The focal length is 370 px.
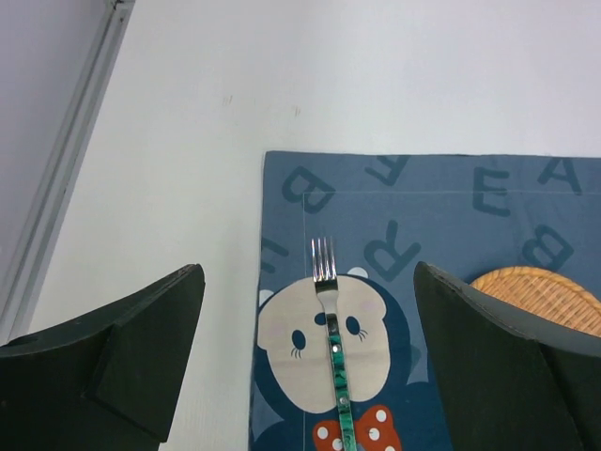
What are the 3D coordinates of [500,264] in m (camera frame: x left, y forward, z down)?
(-0.210, 0.391, 0.041)

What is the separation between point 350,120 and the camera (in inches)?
18.31

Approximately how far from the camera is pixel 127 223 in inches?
16.16

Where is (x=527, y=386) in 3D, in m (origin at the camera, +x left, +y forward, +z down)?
(-0.044, 0.072, 0.032)

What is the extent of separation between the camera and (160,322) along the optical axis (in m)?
0.107

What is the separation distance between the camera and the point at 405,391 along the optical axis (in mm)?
345

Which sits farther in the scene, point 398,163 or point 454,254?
point 398,163

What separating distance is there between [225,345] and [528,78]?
51.5cm

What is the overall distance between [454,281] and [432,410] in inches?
10.88

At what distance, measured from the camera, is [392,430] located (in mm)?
332

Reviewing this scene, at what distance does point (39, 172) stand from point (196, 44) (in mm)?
269

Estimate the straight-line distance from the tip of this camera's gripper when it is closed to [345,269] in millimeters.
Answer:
246

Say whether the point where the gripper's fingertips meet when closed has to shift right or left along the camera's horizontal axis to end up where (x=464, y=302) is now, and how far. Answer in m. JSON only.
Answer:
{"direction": "right", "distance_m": 0.043}

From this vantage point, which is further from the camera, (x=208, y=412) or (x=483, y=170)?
(x=483, y=170)

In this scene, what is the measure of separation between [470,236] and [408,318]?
120 millimetres

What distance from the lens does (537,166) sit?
0.439 metres

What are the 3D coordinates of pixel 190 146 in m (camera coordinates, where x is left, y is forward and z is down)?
(0.141, 0.450, -0.098)

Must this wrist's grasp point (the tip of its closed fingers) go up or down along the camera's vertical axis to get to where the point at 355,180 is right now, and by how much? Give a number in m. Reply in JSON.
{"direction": "up", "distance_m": 0.072}

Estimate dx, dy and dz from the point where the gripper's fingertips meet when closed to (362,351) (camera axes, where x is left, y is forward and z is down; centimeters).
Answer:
(-5.5, 20.8, 10.4)

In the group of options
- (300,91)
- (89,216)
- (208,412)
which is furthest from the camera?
(300,91)

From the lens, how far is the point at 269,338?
0.360 metres

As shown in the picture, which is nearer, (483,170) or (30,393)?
(30,393)

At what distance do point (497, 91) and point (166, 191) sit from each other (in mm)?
444

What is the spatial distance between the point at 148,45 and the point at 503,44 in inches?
19.91

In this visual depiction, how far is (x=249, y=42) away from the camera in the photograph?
517mm

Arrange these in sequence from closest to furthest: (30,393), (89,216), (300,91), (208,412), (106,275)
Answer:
(30,393)
(208,412)
(106,275)
(89,216)
(300,91)

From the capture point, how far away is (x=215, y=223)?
41.0cm
